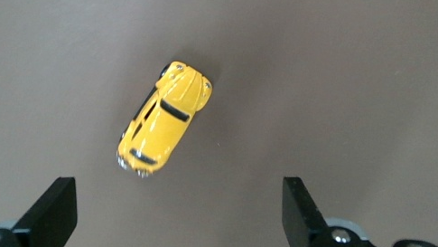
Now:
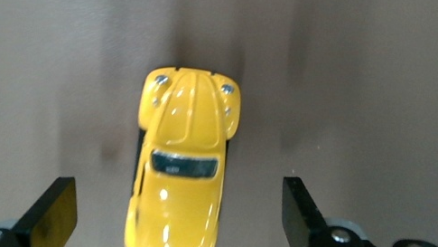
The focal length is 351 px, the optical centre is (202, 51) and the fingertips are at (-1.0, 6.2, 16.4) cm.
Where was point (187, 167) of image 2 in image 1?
[176, 112]
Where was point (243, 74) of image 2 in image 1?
[217, 81]
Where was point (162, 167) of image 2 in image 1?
[164, 107]
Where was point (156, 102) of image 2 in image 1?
[172, 77]
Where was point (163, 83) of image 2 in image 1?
[179, 69]
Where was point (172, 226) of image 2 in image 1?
[150, 138]
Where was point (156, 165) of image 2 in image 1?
[162, 104]
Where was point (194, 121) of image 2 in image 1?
[186, 94]
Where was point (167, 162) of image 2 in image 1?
[167, 106]
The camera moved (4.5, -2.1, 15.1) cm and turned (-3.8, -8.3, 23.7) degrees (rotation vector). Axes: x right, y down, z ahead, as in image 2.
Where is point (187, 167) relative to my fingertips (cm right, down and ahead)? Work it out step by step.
Same point in image 1: (176, 112)
Lens distortion: small
With the camera's turn undone = (176, 112) rotated by (3.8, 8.3, -23.7) degrees = (247, 84)
Parallax in y = 84 - 167 = -83 px
Pixels from centre = 84 - 51 = 33 px
Depth = (focal length · move down - pixels from centre · move ahead) / parallax = (351 · (-2.1) - 33 · 15.1) / (-83) = (-737.1 - 498.3) / (-83) = -1235.4 / (-83) = 14.9 cm
Right of the camera = (x - centre x) · depth / focal length = (187 - 202) · 14.9 / 351 = -0.6 cm
Down from the camera = (y - centre y) · depth / focal length = (167 - 51) · 14.9 / 351 = 4.9 cm
From the fingertips = (right, down, depth) - fingertips = (-0.6, 4.9, 14.9) - (-1.0, 6.2, 16.4) = (0.4, -1.3, -1.5) cm
Would the fingertips close on that exact spot? maybe
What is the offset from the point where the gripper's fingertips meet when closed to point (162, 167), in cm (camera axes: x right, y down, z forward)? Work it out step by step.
Same point in image 1: (164, 107)
Lens distortion: small
With the camera's turn undone = (164, 107) rotated by (3.8, 8.3, -23.7) degrees = (234, 84)
Parallax in y = 84 - 167 = -83 px
Pixels from centre = 84 - 51 = 33 px
Depth = (focal length · move down - pixels from centre · move ahead) / parallax = (351 · (-2.1) - 33 · 15.1) / (-83) = (-737.1 - 498.3) / (-83) = -1235.4 / (-83) = 14.9 cm
Right of the camera = (x - centre x) · depth / focal length = (162 - 202) · 14.9 / 351 = -1.7 cm
Down from the camera = (y - centre y) · depth / focal length = (167 - 51) · 14.9 / 351 = 4.9 cm
From the fingertips = (right, down, depth) - fingertips = (-1.7, 4.9, 14.9) - (-1.0, 6.2, 16.4) = (-0.7, -1.3, -1.5) cm
Would the fingertips close on that exact spot? maybe
